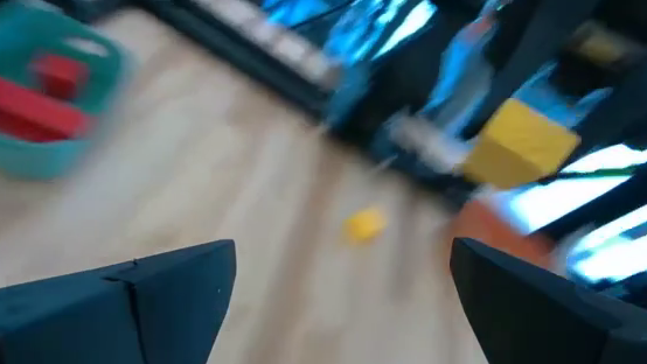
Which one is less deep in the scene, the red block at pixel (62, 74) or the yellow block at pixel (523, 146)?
The yellow block
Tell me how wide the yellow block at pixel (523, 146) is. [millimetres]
Approx. 27 millimetres
